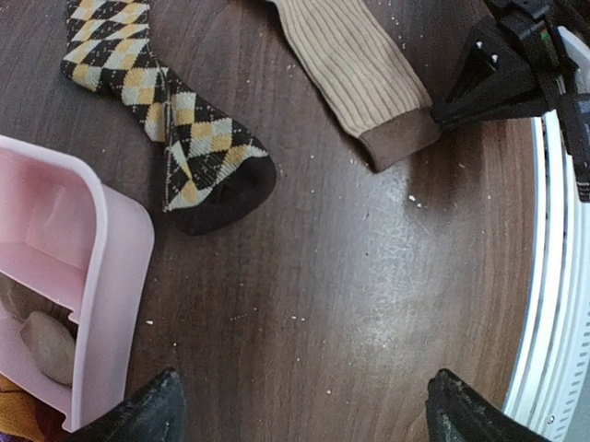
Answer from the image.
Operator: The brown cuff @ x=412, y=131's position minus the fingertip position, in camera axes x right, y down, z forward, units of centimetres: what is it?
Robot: 7.6, -12.3, 11.0
